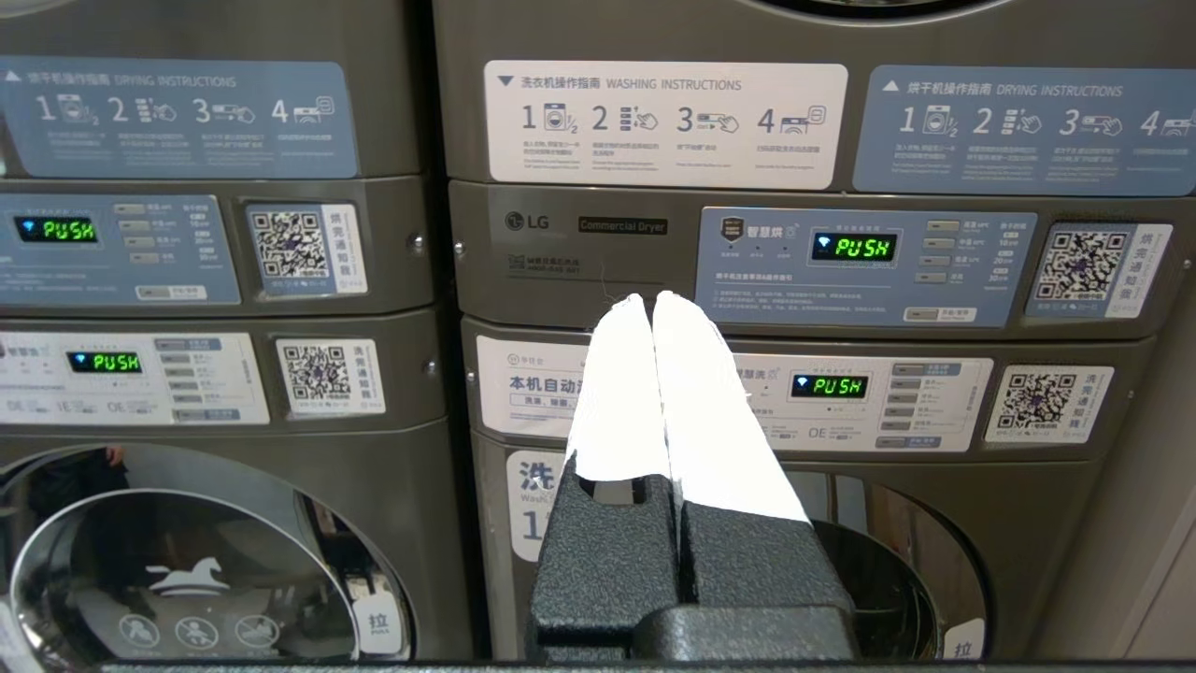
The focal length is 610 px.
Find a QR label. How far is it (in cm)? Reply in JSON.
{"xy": [330, 367], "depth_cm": 61.8}
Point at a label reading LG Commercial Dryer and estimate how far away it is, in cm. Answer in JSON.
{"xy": [595, 122], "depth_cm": 49.2}
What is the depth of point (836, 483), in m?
0.617
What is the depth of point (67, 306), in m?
0.579
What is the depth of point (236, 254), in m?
0.564
